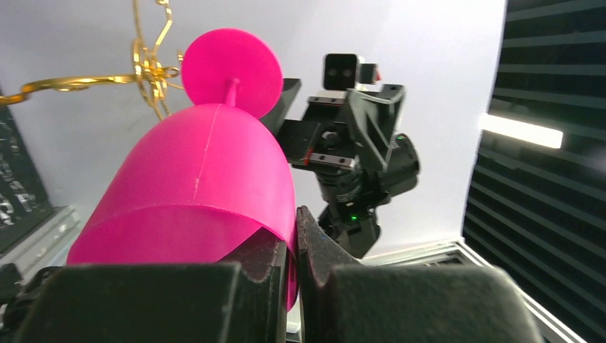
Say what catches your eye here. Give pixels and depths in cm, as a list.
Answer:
- rim wall (207, 171): 11.4 cm

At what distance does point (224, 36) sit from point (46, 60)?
0.540 m

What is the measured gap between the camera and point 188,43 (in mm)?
587

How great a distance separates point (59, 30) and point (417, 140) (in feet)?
2.426

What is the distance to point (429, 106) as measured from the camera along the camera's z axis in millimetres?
681

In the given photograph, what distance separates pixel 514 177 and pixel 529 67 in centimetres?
75.7

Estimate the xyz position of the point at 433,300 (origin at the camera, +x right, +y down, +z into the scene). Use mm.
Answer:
(14, 13, 31)

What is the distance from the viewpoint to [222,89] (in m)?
0.226

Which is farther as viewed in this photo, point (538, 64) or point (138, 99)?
point (538, 64)

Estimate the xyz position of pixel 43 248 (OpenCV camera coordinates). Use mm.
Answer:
(-470, 136, 564)

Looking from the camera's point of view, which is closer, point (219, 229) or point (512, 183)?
point (219, 229)

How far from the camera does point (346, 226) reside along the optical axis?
392mm

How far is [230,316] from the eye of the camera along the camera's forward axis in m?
0.034

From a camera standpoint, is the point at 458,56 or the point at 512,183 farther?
the point at 512,183

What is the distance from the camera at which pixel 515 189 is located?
7.362 ft

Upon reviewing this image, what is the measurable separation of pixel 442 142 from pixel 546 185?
184.4 cm

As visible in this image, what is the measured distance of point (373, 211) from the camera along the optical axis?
391 millimetres

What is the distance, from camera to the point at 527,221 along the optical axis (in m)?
2.210
